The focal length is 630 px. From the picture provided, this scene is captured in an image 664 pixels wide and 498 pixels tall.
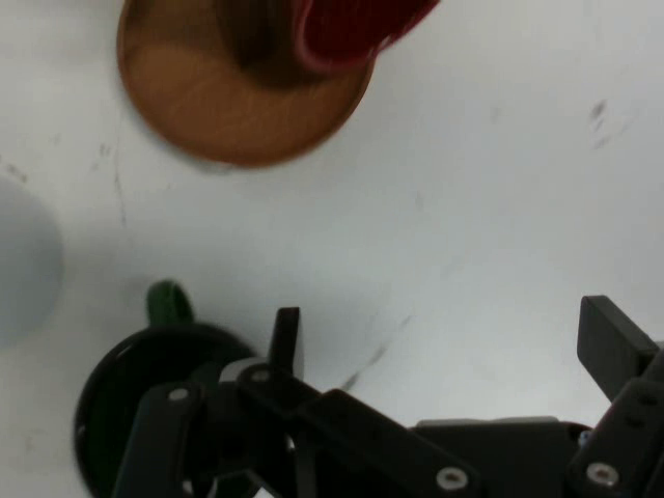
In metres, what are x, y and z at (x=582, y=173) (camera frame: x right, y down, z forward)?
(0.147, -0.044, 0.373)

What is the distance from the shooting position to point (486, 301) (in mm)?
361

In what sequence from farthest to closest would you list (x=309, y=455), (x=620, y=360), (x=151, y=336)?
(x=151, y=336)
(x=620, y=360)
(x=309, y=455)

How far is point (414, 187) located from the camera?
1.207ft

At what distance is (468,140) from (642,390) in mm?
273

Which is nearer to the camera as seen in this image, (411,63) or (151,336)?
(151,336)

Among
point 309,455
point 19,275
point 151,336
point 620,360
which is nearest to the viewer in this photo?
point 309,455

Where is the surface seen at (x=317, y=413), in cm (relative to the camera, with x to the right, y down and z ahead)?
(-0.3, 3.1, 11.8)

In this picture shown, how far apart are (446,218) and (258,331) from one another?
127 millimetres

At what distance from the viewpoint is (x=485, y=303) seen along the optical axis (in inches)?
14.21

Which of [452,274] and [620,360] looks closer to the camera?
[620,360]

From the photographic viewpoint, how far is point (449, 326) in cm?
35.8

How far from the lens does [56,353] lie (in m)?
0.346

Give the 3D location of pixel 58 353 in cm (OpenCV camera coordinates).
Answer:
(-15.0, 5.8, 34.6)

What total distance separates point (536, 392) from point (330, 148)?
0.598 feet

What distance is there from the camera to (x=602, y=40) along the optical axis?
1.252ft

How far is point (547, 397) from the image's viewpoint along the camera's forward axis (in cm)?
35.6

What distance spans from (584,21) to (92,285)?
32.8 cm

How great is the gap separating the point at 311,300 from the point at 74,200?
145mm

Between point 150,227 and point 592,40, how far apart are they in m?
0.284

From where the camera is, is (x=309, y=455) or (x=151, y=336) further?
(x=151, y=336)

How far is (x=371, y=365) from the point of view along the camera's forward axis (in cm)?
35.4

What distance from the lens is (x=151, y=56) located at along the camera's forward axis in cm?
35.7
